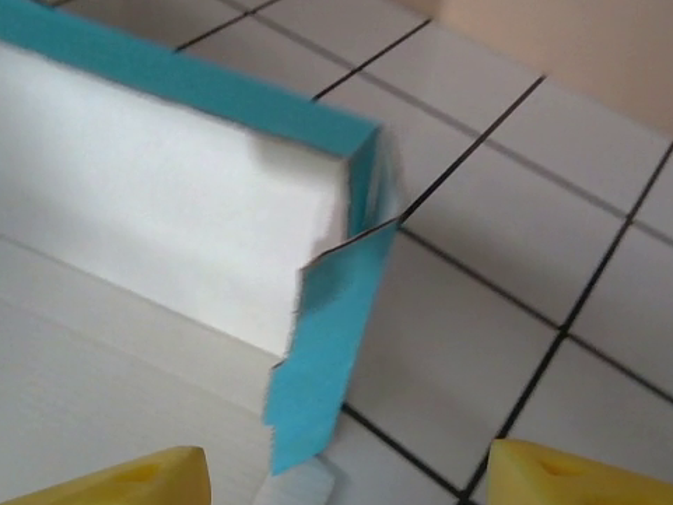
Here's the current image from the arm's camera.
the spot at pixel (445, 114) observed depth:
36.5 centimeters
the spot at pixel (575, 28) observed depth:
37.5 centimeters
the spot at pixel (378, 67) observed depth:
38.8 centimeters
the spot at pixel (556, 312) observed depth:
27.4 centimeters
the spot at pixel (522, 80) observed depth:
39.9 centimeters
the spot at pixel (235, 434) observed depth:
21.8 centimeters
